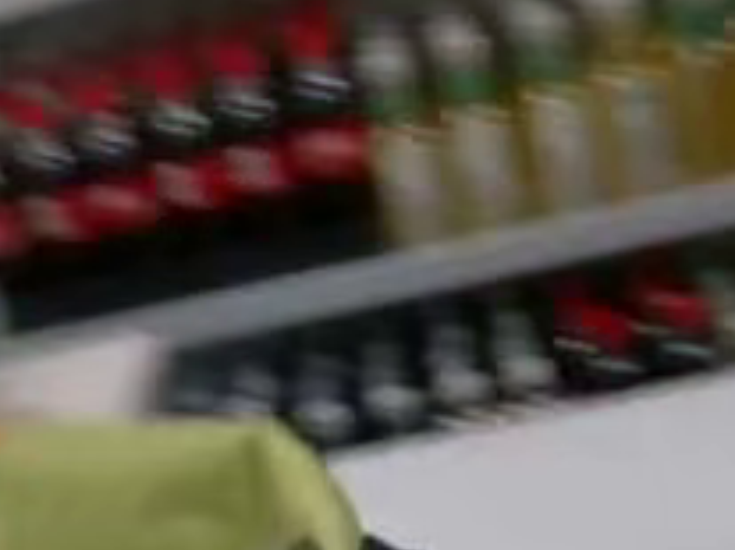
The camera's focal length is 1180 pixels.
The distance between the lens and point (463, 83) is 113.0 centimetres.
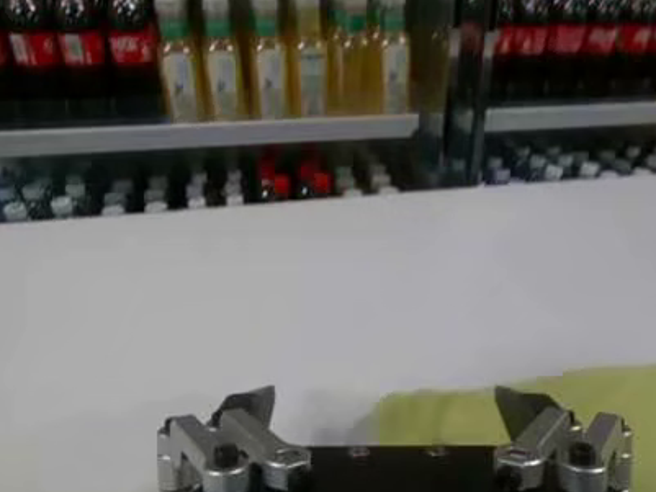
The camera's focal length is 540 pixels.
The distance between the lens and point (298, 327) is 31.3 centimetres.
